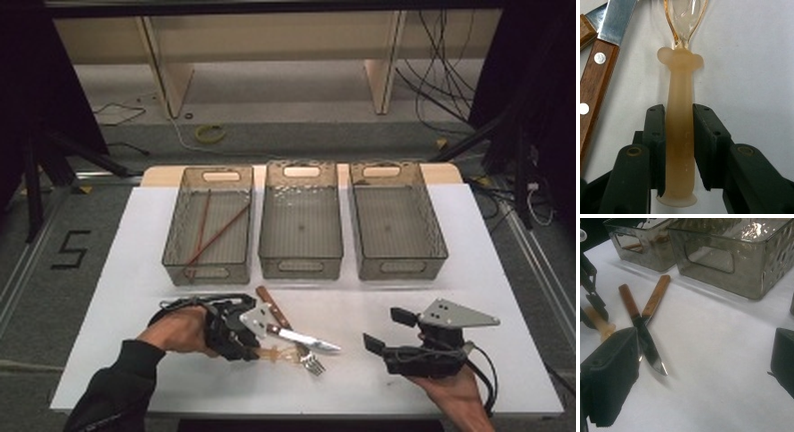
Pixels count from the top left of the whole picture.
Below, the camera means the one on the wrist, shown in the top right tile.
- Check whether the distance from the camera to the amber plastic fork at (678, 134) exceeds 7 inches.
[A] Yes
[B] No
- [B] No
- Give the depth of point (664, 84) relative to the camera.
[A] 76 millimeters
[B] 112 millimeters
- [B] 112 millimeters
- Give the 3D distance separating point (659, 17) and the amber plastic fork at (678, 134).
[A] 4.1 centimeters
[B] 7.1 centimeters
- [B] 7.1 centimeters
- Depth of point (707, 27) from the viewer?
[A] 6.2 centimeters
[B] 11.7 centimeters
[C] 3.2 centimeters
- [B] 11.7 centimeters
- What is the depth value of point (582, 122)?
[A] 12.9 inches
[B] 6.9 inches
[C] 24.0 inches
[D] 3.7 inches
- [D] 3.7 inches
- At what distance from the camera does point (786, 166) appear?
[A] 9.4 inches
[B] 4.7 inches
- [B] 4.7 inches
